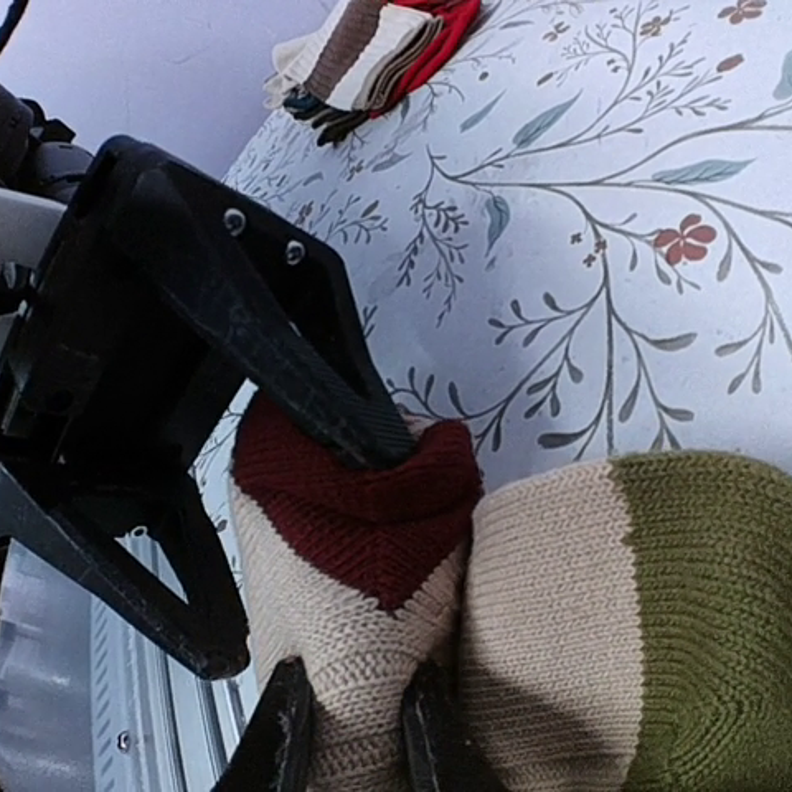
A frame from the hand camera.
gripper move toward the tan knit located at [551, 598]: right by 2.9 centimeters, up by 2.5 centimeters and back by 0.5 centimeters
